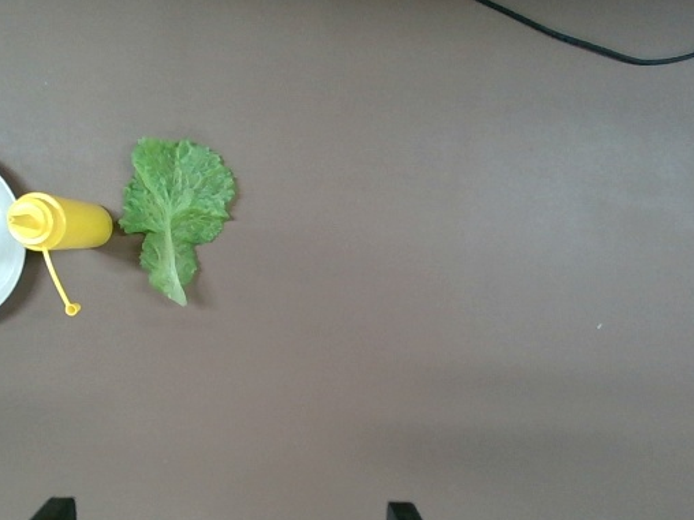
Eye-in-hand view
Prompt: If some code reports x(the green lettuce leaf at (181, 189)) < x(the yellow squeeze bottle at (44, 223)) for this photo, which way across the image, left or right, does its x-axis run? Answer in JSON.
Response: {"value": "left"}

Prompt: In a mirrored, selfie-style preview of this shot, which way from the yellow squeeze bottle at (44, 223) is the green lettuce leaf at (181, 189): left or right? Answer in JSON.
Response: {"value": "left"}

